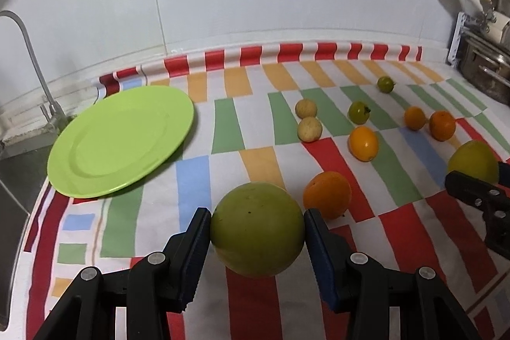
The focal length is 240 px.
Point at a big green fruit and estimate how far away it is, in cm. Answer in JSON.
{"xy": [256, 224], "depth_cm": 9.6}
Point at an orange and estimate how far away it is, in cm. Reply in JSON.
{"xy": [328, 192], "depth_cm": 17.5}
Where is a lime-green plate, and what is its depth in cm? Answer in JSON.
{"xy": [127, 134], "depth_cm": 28.5}
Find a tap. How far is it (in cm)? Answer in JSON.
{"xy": [57, 118], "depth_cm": 31.4}
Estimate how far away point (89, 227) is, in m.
0.185
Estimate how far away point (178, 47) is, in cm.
39.5
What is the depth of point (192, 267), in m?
0.079
